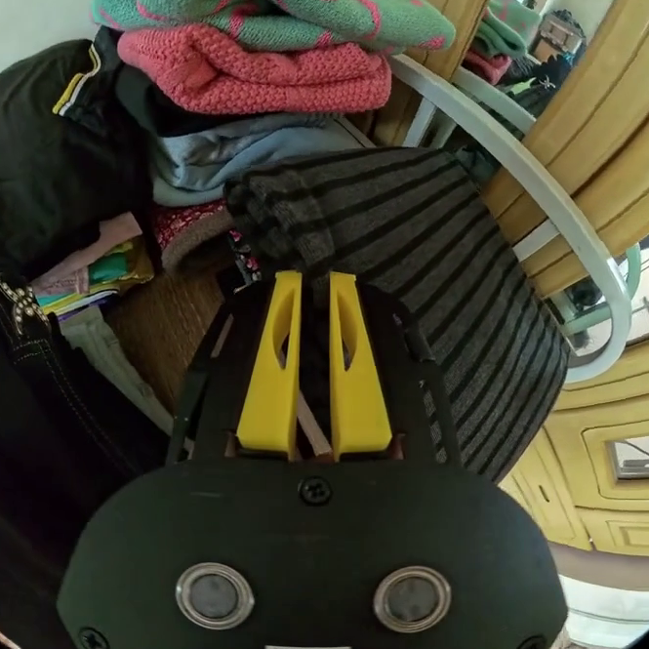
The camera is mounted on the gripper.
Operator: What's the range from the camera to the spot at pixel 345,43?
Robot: 15.6 cm.
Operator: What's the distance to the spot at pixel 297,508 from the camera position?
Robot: 4.8 cm.
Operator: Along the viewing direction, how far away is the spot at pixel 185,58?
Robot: 12.5 cm.
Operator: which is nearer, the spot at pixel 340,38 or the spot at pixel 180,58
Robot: The spot at pixel 180,58.
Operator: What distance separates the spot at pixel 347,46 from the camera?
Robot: 15.6 cm.
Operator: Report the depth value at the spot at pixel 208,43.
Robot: 12.3 cm.
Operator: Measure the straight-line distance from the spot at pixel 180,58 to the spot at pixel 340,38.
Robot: 13.4 cm.
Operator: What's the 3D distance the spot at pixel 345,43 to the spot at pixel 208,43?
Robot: 11.9 cm.
